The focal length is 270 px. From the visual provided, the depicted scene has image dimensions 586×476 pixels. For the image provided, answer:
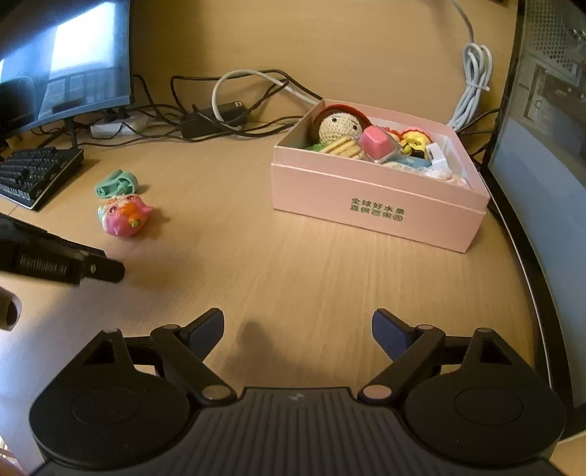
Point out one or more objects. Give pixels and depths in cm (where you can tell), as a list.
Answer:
- crank (117, 183): 27.9 cm
- crocheted doll (339, 126): 29.0 cm
- keyboard (37, 172)
- toy (125, 216): 21.6 cm
- pink cube (377, 143): 24.6 cm
- pink box (377, 205): 22.9 cm

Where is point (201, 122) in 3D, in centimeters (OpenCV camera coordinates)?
(-16.0, -21.0, 39.2)

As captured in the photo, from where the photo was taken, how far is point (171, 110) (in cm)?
45.5

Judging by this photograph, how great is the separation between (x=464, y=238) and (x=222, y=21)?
0.476 metres

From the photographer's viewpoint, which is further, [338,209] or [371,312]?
[338,209]

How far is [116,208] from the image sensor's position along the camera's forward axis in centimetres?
21.7

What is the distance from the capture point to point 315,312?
0.621 feet

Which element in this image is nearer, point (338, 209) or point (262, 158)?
point (338, 209)

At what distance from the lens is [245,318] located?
0.606ft

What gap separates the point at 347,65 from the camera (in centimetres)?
34.3

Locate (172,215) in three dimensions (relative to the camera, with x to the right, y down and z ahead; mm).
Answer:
(-133, -37, 264)

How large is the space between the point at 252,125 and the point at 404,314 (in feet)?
1.297

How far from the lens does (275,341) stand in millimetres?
173

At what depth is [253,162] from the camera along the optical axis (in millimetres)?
344

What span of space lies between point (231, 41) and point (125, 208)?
340 mm

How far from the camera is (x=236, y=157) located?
35.3cm

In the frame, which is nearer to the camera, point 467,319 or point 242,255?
point 467,319

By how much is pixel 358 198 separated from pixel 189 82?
0.416 metres
